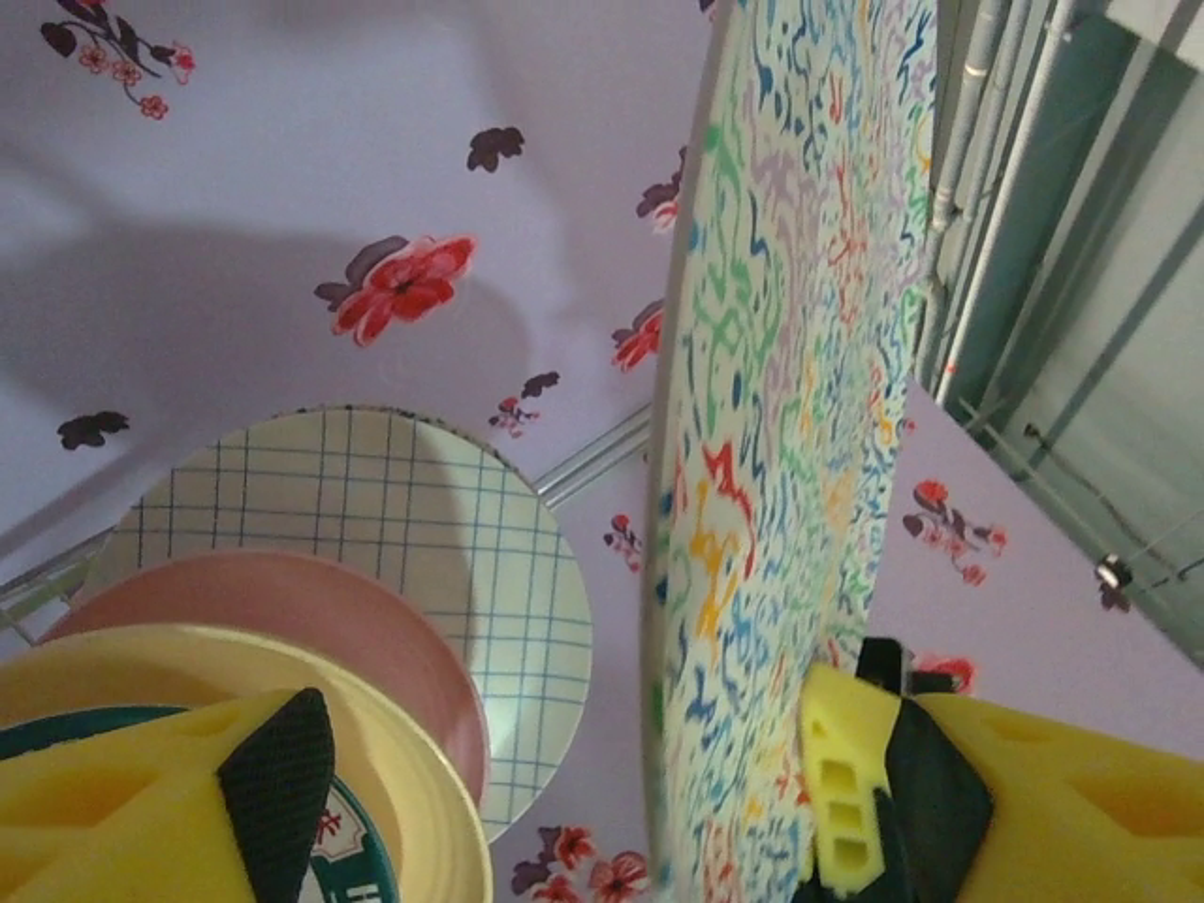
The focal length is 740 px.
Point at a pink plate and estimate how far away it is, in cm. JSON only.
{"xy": [303, 601], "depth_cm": 27.9}
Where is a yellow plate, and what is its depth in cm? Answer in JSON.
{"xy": [396, 770], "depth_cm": 25.7}
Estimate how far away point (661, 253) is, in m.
0.67
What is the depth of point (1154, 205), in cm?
273.3
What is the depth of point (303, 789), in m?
0.09
